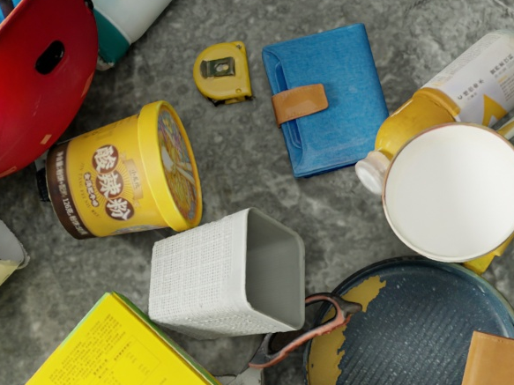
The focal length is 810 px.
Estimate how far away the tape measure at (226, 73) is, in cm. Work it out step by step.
Edges: (222, 42), (222, 104)
Real size ≈ 6.0 cm
Apparent size = 104 - 42 = 62 px
Distance = focal length * real size / apparent size = 810 * 6.0 / 62 = 78.4 cm
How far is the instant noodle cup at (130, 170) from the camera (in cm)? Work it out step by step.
Edges: (39, 178), (199, 178)
Real size ≈ 14.8 cm
Apparent size = 199 - 39 = 160 px
Distance = focal length * real size / apparent size = 810 * 14.8 / 160 = 74.9 cm
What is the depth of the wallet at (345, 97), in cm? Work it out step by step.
Edges: (311, 34), (346, 166)
Real size ≈ 13.0 cm
Apparent size = sqrt((346 - 311)^2 + (166 - 34)^2) = 137 px
Distance = focal length * real size / apparent size = 810 * 13.0 / 137 = 76.9 cm
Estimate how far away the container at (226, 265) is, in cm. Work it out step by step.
Edges: (149, 273), (304, 273)
Real size ≈ 13.7 cm
Apparent size = 304 - 149 = 155 px
Distance = focal length * real size / apparent size = 810 * 13.7 / 155 = 71.6 cm
